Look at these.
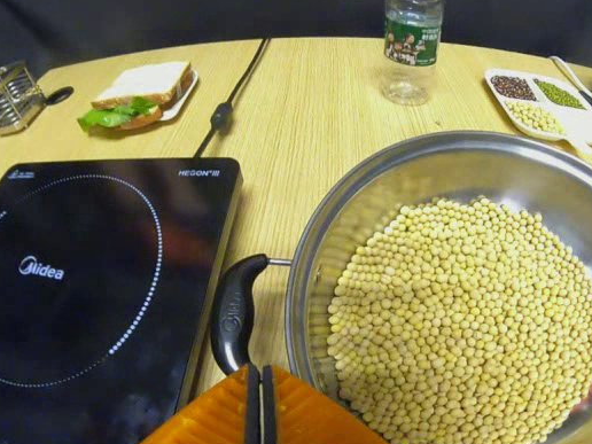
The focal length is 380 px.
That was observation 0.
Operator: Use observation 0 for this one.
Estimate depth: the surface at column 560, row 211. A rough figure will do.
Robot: 9 inches.
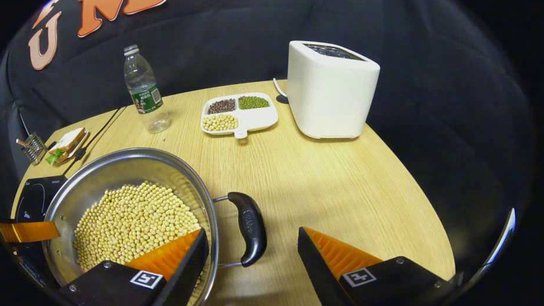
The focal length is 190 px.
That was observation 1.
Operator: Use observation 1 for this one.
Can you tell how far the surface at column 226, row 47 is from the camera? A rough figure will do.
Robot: 18 inches.
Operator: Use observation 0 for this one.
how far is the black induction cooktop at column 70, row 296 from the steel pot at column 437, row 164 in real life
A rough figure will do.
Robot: 11 inches.
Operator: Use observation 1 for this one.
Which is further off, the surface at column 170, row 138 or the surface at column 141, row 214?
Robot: The surface at column 170, row 138.
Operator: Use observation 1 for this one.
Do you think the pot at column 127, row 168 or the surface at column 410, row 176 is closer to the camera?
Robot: The pot at column 127, row 168.
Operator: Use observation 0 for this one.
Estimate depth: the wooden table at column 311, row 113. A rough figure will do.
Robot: 15 inches.
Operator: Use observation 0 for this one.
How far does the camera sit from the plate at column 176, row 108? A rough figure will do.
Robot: 15 inches.
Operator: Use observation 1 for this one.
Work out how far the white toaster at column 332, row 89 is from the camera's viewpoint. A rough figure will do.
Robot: 9 inches.
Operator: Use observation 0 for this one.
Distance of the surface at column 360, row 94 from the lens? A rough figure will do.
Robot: 16 inches.
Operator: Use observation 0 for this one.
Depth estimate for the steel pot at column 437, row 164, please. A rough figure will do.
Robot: 10 inches.
